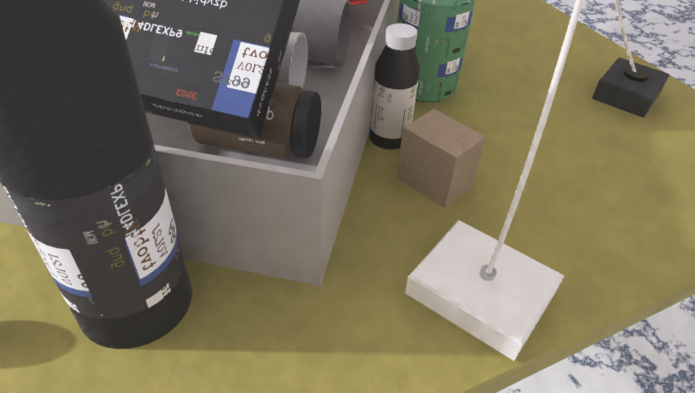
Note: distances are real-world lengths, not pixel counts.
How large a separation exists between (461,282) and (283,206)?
0.155 meters

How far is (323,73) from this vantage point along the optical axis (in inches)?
27.35

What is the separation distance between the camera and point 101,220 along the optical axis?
0.313 meters

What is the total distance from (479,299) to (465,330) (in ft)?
0.092

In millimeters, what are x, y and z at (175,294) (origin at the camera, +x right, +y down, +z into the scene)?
(-129, 73, 400)

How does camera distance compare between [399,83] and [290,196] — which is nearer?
[290,196]

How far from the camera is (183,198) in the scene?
1.350ft

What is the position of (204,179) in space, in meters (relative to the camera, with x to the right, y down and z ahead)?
(-0.105, -0.012, 0.392)

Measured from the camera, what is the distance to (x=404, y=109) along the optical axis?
55.4 cm

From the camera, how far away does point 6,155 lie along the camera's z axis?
0.275 m

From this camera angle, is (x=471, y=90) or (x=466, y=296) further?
(x=471, y=90)

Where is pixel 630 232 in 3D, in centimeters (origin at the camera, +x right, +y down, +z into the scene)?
(27.0, 3.4, 51.0)

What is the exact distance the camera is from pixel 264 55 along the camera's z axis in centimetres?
47.3

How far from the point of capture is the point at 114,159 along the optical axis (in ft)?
0.972

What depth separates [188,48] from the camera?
1.562ft

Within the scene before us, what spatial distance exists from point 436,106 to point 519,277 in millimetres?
284

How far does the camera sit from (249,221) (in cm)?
41.3

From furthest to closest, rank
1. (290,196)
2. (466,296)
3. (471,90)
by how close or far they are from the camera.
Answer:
(471,90)
(466,296)
(290,196)

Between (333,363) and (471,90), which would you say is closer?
(333,363)

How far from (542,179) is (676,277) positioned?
15.3 cm

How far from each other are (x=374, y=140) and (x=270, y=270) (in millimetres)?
210

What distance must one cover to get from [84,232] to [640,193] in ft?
1.690

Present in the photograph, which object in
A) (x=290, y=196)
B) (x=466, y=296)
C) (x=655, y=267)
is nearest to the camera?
(x=290, y=196)
